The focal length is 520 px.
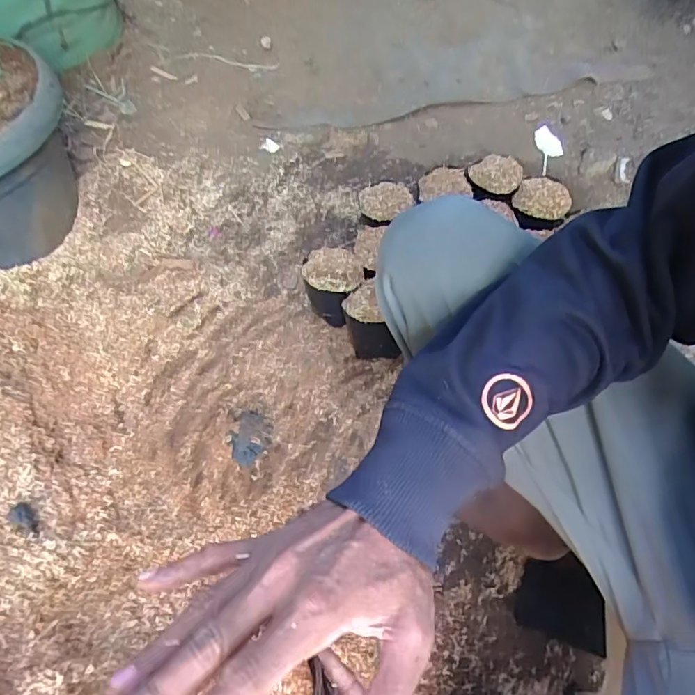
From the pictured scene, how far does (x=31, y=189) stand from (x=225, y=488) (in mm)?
559

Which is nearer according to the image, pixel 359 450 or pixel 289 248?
pixel 359 450

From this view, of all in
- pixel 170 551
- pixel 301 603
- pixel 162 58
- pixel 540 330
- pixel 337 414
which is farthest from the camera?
pixel 162 58

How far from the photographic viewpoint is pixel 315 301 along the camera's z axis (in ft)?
2.759

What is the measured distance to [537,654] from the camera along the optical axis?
25.34 inches

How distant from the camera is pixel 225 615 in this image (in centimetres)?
24.4

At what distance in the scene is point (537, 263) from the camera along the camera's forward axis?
0.342m

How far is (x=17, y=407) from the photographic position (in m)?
0.737

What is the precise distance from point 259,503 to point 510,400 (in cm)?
53.5

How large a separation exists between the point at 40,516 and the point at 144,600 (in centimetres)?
17.4

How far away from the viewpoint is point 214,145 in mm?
1149

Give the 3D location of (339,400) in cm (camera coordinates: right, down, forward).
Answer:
(-1.3, 8.3, 81.6)

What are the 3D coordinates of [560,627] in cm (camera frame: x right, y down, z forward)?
(26.6, 34.8, 64.8)

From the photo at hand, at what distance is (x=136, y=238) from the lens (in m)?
0.997

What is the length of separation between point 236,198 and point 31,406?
1.841 ft

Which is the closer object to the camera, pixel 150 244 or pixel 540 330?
pixel 540 330

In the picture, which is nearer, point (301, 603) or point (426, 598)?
point (301, 603)

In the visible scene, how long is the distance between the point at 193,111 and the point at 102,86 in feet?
0.716

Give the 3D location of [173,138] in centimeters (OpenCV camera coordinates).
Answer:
(-37.7, -45.1, 112.6)

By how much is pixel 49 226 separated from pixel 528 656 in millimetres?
982

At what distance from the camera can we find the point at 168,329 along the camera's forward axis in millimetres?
918

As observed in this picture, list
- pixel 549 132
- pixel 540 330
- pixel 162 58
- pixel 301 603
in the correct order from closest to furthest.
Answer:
pixel 301 603 < pixel 540 330 < pixel 549 132 < pixel 162 58

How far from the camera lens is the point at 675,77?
0.942m
